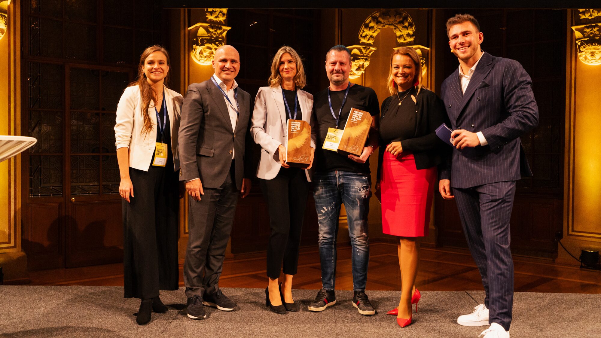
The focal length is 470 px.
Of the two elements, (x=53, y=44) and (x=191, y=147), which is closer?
(x=191, y=147)

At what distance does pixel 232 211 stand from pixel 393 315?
1094 millimetres

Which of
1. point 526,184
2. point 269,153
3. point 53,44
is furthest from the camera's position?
point 526,184

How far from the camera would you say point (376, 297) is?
3119 millimetres

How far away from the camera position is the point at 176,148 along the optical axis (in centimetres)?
266

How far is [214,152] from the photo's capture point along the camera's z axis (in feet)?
8.57

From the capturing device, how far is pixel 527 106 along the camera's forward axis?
2.18 metres

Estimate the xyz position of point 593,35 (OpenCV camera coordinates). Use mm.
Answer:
(2960, -1344, 4785)

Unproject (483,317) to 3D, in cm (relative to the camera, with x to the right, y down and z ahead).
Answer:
(98, 80, 254)

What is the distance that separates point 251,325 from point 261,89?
1.29m

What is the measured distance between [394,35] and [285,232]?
14.0ft

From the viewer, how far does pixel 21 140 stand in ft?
5.81

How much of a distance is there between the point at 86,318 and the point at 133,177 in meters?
0.82

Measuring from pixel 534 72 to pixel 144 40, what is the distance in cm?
434

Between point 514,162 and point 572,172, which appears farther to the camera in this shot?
point 572,172

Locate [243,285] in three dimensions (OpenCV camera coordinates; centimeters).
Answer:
(-47, 96, 391)

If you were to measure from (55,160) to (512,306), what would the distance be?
4.11 m

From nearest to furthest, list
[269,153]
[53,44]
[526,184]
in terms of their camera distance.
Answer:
1. [269,153]
2. [53,44]
3. [526,184]

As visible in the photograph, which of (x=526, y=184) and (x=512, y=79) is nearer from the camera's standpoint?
(x=512, y=79)

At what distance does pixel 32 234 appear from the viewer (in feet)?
14.4

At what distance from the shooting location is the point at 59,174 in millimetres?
4566

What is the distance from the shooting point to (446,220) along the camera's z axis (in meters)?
5.89

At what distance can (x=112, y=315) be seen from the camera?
8.64 feet
